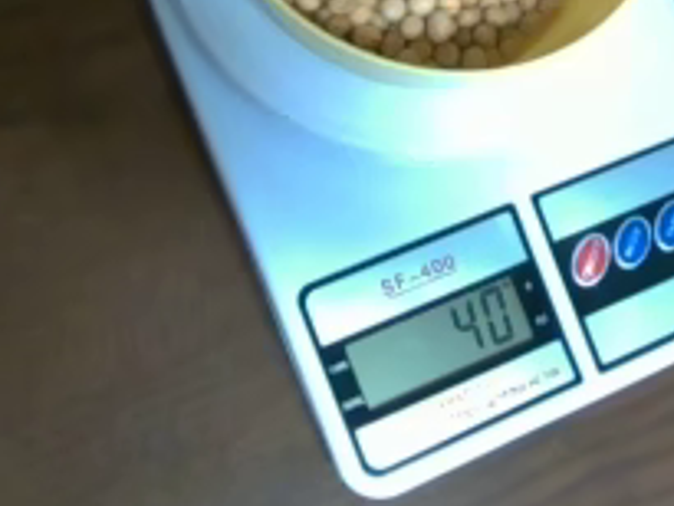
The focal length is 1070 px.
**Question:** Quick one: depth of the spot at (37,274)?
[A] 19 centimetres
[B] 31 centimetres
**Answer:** B

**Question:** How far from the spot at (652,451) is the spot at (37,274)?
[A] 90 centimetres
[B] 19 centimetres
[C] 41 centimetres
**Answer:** B

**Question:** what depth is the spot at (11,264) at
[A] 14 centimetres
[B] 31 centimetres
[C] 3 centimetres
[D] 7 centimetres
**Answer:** B

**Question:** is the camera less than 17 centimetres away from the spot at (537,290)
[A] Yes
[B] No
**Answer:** B

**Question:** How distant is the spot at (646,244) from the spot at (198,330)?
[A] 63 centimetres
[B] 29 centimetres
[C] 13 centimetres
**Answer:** C

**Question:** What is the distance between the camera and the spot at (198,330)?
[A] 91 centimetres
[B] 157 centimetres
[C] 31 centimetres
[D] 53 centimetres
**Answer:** C

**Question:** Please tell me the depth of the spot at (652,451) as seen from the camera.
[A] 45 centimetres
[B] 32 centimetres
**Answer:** B

